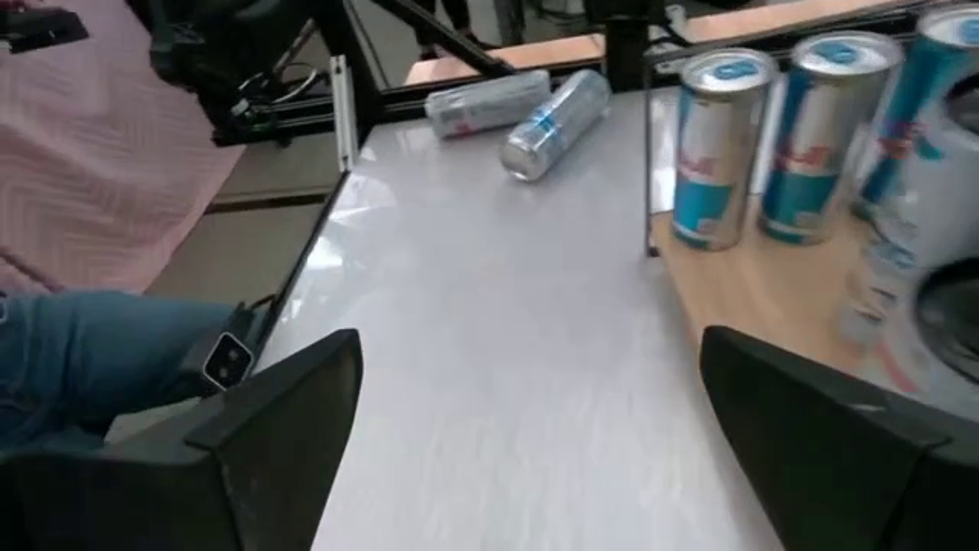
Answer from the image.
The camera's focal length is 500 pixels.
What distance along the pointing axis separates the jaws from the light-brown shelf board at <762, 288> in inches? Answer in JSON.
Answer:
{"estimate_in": 8.9}
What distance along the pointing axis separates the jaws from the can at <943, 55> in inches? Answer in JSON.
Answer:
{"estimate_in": 8.1}
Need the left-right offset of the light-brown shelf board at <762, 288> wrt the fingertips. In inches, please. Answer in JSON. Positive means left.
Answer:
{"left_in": -7.2}
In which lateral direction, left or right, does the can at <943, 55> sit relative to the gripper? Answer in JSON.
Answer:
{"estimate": "right"}
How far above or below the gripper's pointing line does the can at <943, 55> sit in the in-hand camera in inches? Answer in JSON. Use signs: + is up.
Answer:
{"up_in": 2.9}
